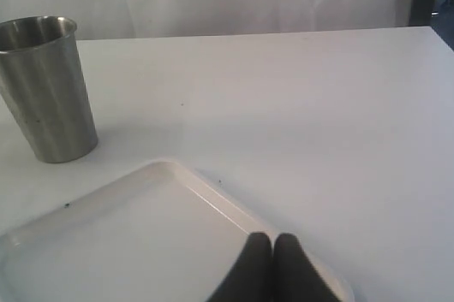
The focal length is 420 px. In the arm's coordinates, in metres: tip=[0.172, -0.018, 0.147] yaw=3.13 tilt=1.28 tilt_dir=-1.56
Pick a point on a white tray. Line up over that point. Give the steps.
White tray: pixel (98, 279)
Where the gripper would land: below the picture
Offset right in the picture ≈ -0.130 m
Offset up in the picture ≈ 0.121 m
Picture right, in the arm's axes = (cos(yaw), sin(yaw)) = (cos(3.13), sin(3.13)) = (-1.000, 0.012)
Picture up, in the arm's axes = (-sin(yaw), cos(yaw)) = (-0.012, -1.000)
Move = offset right * picture right + offset up * picture up = -0.130 * (-1.000, 0.012) + 0.121 * (-0.012, -1.000) = (0.129, -0.123) m
Goal = tip + move = (0.172, -0.018) + (0.129, -0.123) = (0.301, -0.141) m
Distance to move = sqrt(0.129^2 + (-0.123)^2) = 0.178 m
Lined up before moving (within 0.02 m)? 0.178 >= 0.02, so no
